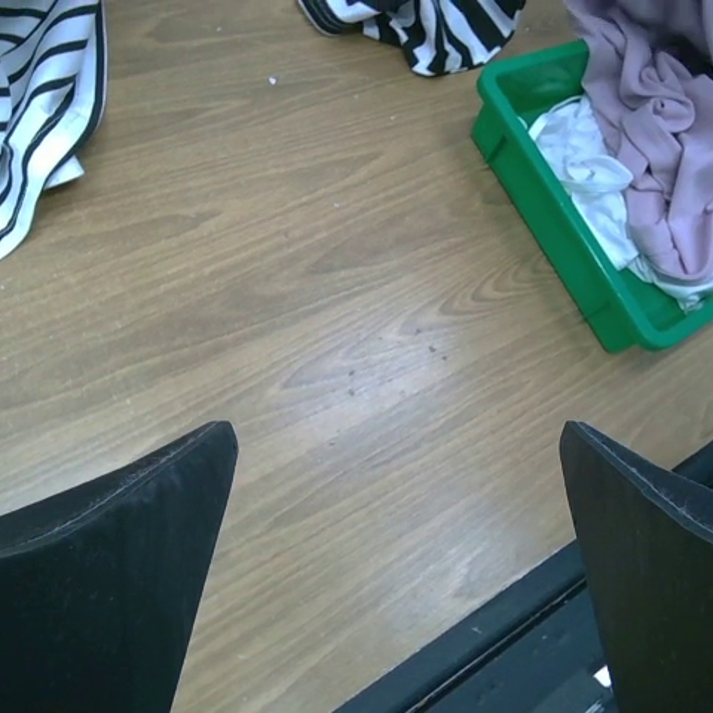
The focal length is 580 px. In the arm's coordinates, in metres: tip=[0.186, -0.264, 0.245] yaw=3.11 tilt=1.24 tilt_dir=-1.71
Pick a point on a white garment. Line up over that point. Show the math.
White garment: pixel (568, 134)
Going straight down, the gripper lands at: (295, 518)
Error right in the picture ~ 0.204 m
Error up in the picture ~ 0.324 m
Picture right, in the arm's axes = (cos(yaw), sin(yaw)) = (cos(3.11), sin(3.11)) = (-1.000, 0.032)
Picture up, in the arm's axes = (-sin(yaw), cos(yaw)) = (-0.032, -1.000)
Move = error right * picture right + error up * picture up = 0.204 * (-1.000, 0.032) + 0.324 * (-0.032, -1.000) = (-0.214, -0.317) m
Target = tip + move = (0.186, -0.264) + (-0.214, -0.317) = (-0.028, -0.581) m
Distance to move = sqrt((-0.214)**2 + (-0.317)**2) = 0.382 m
Lined up to begin with (within 0.02 m)? 0.382 >= 0.02, so no
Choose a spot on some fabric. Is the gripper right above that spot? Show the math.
Fabric: pixel (23, 63)
Going straight down, the gripper lands at: (295, 518)
Error right in the picture ~ -0.195 m
Error up in the picture ~ 0.270 m
Picture right, in the arm's axes = (cos(yaw), sin(yaw)) = (cos(3.11), sin(3.11)) = (-1.000, 0.032)
Picture up, in the arm's axes = (-sin(yaw), cos(yaw)) = (-0.032, -1.000)
Move = error right * picture right + error up * picture up = -0.195 * (-1.000, 0.032) + 0.270 * (-0.032, -1.000) = (0.186, -0.276) m
Target = tip + move = (0.186, -0.264) + (0.186, -0.276) = (0.372, -0.540) m
Distance to move = sqrt(0.186**2 + (-0.276)**2) = 0.333 m
Lined up (within 0.02 m)? 0.333 >= 0.02, so no
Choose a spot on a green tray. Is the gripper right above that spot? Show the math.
Green tray: pixel (627, 311)
Going straight down, the gripper lands at: (295, 518)
Error right in the picture ~ 0.209 m
Error up in the picture ~ 0.139 m
Picture right, in the arm's axes = (cos(yaw), sin(yaw)) = (cos(3.11), sin(3.11)) = (-1.000, 0.032)
Picture up, in the arm's axes = (-sin(yaw), cos(yaw)) = (-0.032, -1.000)
Move = error right * picture right + error up * picture up = 0.209 * (-1.000, 0.032) + 0.139 * (-0.032, -1.000) = (-0.213, -0.132) m
Target = tip + move = (0.186, -0.264) + (-0.213, -0.132) = (-0.027, -0.396) m
Distance to move = sqrt((-0.213)**2 + (-0.132)**2) = 0.251 m
Lined up (within 0.02 m)? 0.251 >= 0.02, so no
